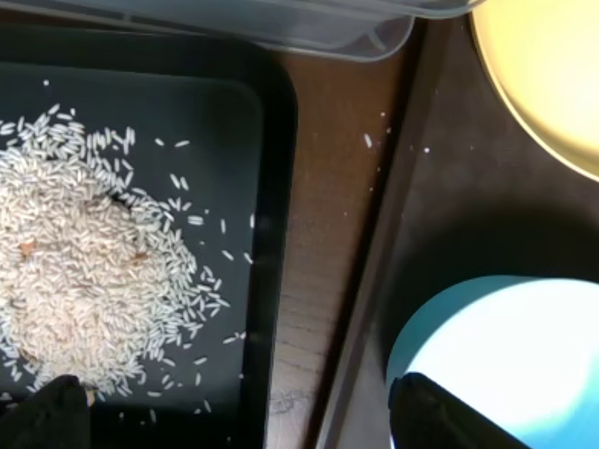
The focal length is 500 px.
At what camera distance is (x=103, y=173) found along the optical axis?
8.41 inches

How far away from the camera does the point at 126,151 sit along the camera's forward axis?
21.3cm

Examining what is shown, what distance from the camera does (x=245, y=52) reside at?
208 mm

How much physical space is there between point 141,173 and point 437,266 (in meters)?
0.143

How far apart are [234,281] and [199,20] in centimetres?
11.5

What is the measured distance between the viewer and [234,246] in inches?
8.96

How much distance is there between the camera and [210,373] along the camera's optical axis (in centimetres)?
23.7

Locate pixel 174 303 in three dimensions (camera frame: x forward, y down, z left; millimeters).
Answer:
(228, 37, 59)

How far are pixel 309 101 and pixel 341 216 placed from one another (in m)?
0.054

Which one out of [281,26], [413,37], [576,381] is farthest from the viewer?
[576,381]

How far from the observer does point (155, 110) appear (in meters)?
0.212

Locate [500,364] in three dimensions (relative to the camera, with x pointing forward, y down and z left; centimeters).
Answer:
(24.8, 6.6, -9.4)

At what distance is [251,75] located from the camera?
0.213 m

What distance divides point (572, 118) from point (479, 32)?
0.059 m

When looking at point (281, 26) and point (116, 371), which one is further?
point (116, 371)

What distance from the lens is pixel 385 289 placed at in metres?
0.240

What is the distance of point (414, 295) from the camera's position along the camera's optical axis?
0.796 feet

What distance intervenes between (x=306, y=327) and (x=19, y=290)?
0.136m

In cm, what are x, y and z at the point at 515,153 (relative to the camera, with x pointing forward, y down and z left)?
(23.7, -3.2, -9.6)

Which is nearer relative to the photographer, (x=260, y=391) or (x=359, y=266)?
(x=260, y=391)

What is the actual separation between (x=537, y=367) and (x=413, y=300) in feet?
0.219

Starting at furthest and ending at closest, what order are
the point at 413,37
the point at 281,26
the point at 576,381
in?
the point at 576,381 → the point at 413,37 → the point at 281,26

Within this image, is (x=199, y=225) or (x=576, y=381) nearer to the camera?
(x=199, y=225)
